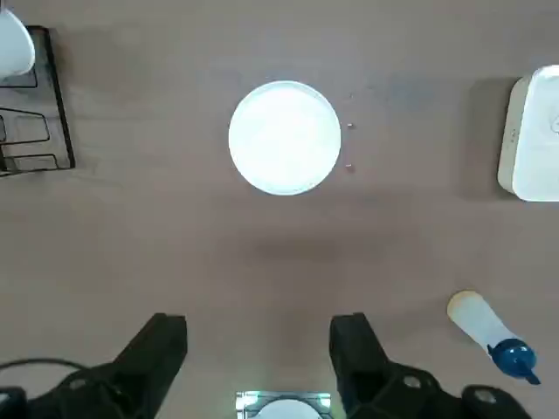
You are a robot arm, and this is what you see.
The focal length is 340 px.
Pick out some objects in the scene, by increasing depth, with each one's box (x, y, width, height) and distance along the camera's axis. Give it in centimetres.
white plastic container: [498, 65, 61, 137], 50.9 cm
white round plate: [229, 81, 113, 115], 56.5 cm
black metal dish rack: [0, 26, 76, 151], 58.3 cm
white plastic container: [447, 291, 71, 63], 59.1 cm
clear bottle with blue cap: [447, 291, 94, 94], 59.4 cm

